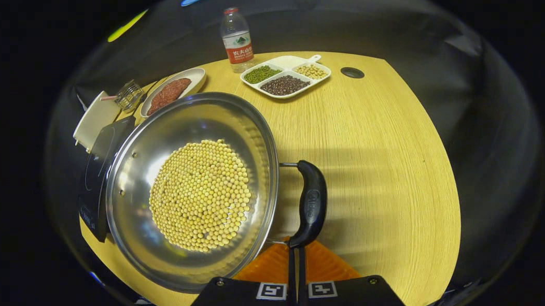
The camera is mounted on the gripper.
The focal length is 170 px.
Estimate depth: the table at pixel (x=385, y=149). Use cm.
about 19.1 cm
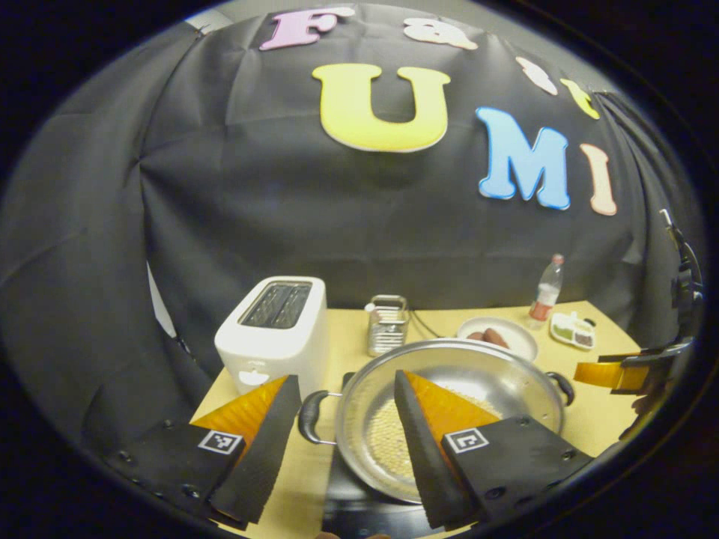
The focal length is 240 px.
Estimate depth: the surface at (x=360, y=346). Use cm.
about 53.6 cm
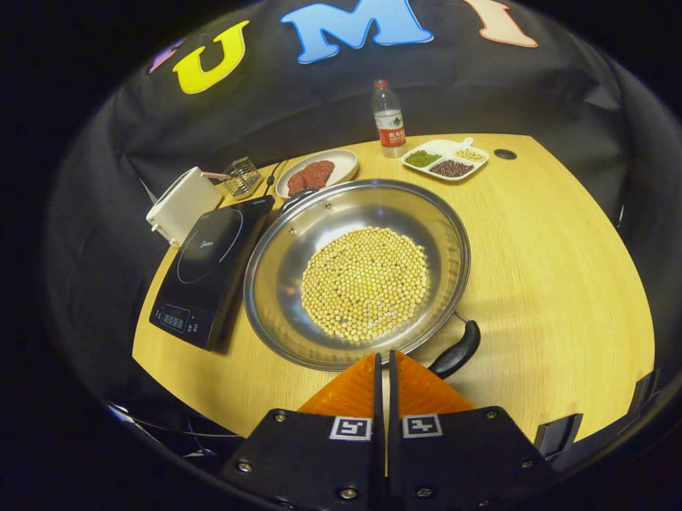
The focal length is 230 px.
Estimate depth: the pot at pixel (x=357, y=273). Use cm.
about 29.3 cm
